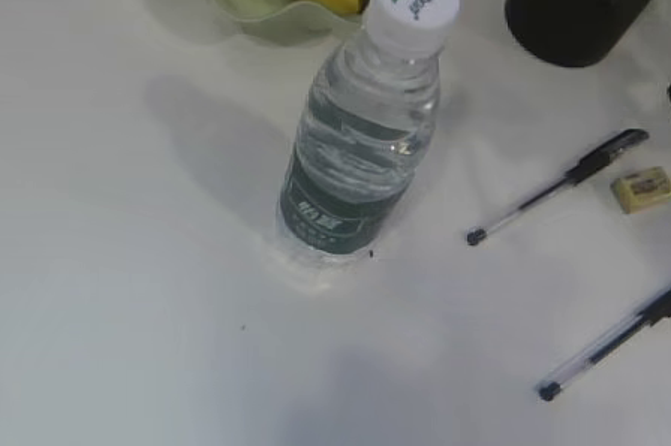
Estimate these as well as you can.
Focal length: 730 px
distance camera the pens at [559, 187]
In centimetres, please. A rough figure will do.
46cm
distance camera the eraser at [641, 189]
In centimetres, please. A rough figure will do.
46cm
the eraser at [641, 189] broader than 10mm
Yes
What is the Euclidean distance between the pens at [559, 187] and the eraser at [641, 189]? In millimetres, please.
50mm
